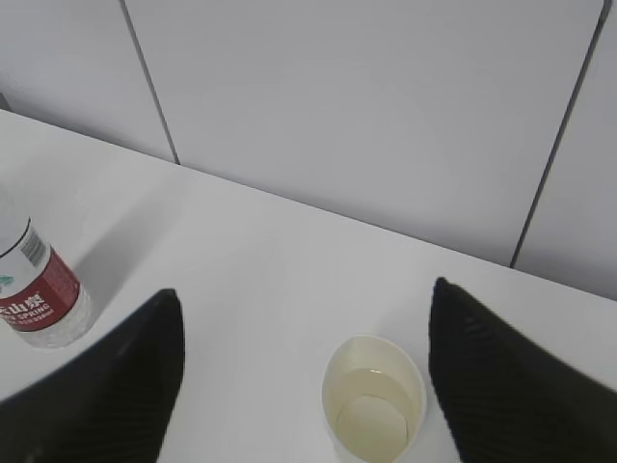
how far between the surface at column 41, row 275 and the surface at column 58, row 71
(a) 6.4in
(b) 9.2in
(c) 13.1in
c
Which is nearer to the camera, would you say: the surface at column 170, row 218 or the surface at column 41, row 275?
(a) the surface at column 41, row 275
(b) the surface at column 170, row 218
a
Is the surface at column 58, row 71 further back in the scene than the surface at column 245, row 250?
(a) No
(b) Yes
b
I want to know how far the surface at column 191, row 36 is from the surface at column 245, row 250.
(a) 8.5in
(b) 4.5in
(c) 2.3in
a
